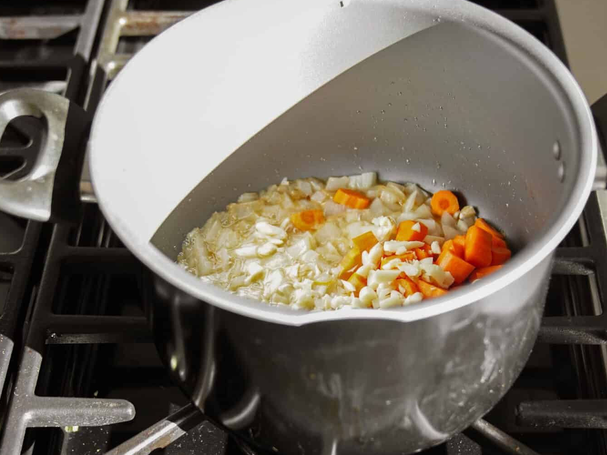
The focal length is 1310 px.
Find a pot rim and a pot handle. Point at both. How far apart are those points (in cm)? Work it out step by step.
Pot rim: pixel (427, 307), depth ≈ 58.6 cm
Pot handle: pixel (49, 162), depth ≈ 70.0 cm
Difference in the image plane ≈ 20.7 cm
Depth difference = 70.0 − 58.6 = 11.4 cm
Distance = √(difference in the image plane² + depth difference²) = √(20.7² + 11.4²) = 23.6 cm
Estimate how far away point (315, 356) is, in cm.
60.5
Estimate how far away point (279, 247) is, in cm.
77.6
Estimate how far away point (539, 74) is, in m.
0.696
